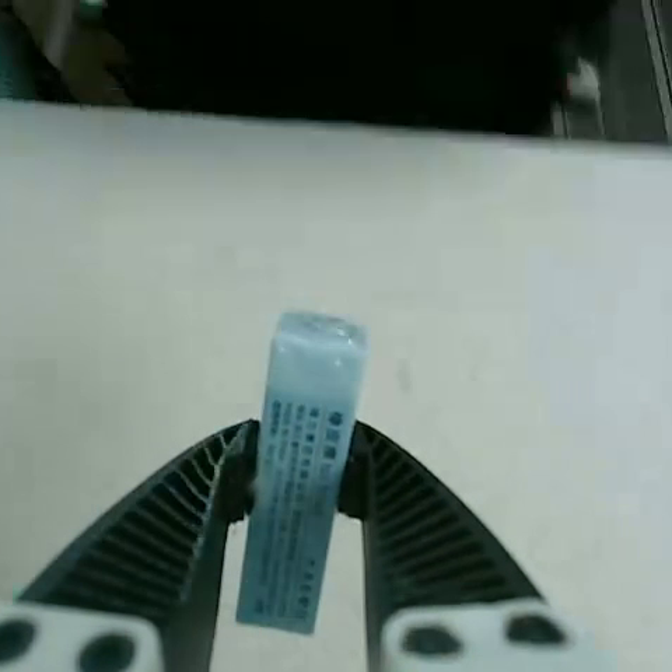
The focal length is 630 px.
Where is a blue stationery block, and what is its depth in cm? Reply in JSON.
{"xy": [304, 462], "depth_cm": 12.4}
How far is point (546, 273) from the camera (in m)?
0.40
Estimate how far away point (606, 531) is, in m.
0.33
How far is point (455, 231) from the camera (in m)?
0.42
